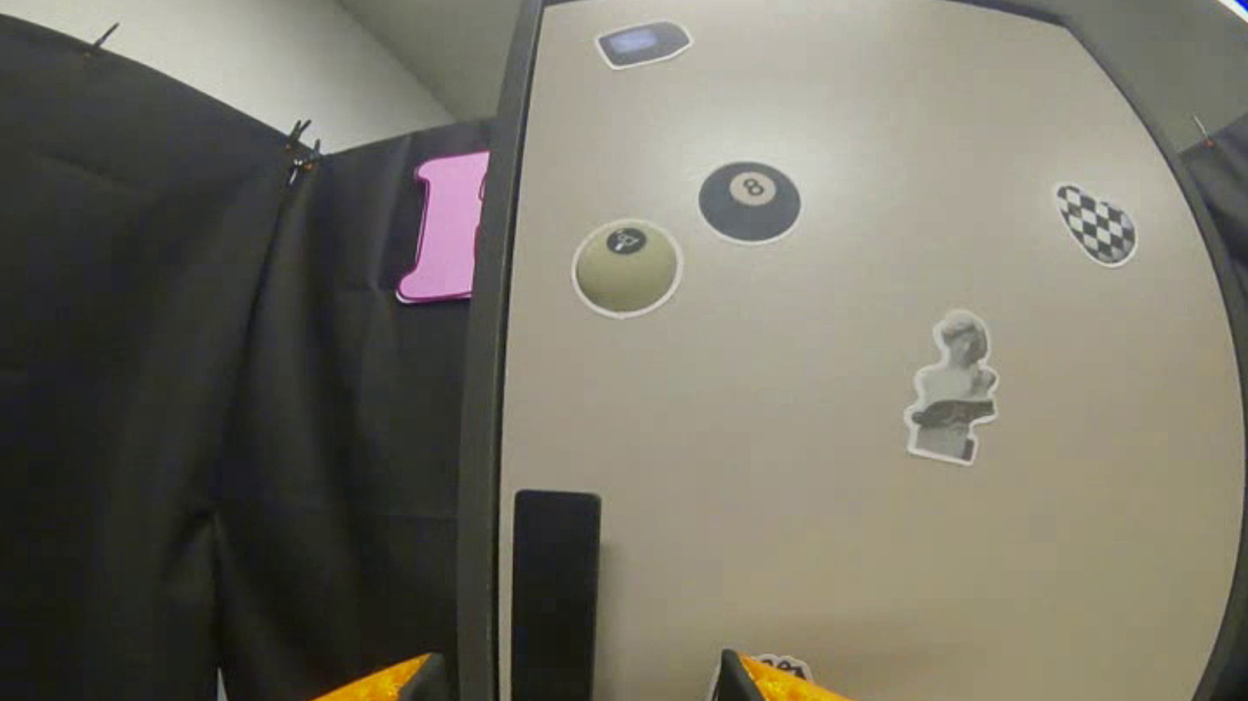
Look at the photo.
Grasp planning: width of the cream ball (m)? About 0.046 meters.
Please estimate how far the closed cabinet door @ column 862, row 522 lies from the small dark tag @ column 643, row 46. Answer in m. About 0.293 meters.
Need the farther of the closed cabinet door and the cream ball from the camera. The cream ball.
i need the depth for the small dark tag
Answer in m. About 0.237 meters.
